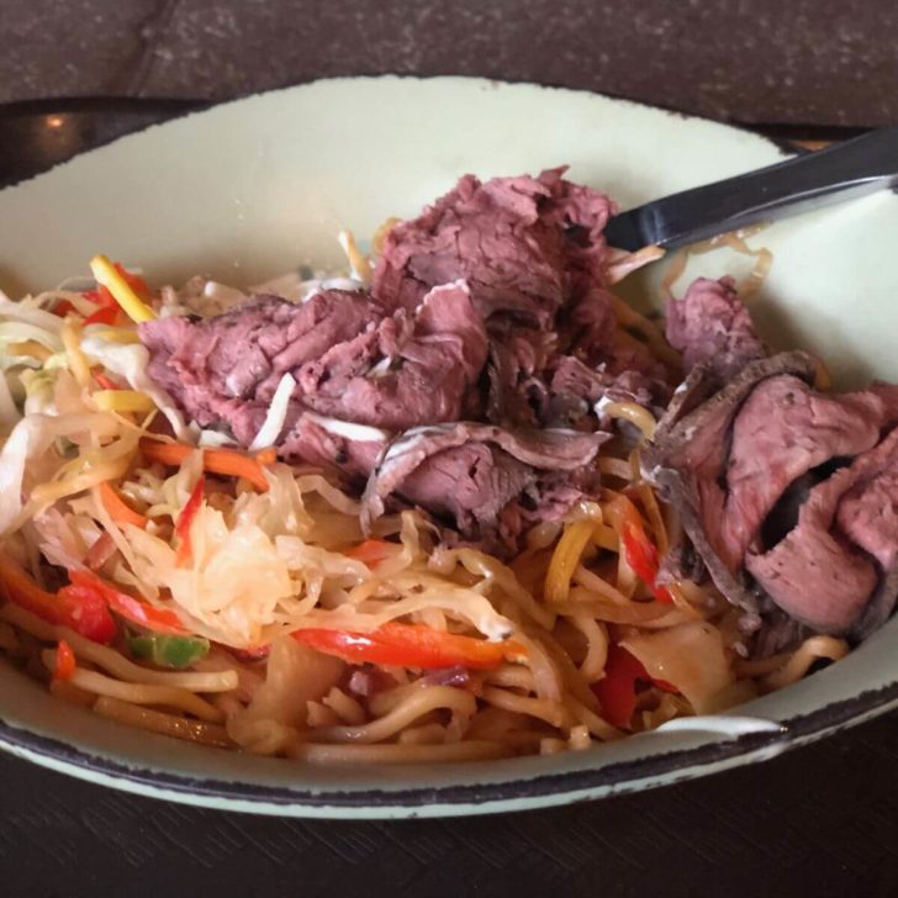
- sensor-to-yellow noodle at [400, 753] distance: 12 inches
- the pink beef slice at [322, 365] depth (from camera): 13 inches
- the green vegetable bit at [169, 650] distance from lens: 13 inches
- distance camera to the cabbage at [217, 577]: 12 inches
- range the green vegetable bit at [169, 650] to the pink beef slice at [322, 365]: 3 inches
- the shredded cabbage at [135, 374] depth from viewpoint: 14 inches
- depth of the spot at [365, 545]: 13 inches
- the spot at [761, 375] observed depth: 13 inches
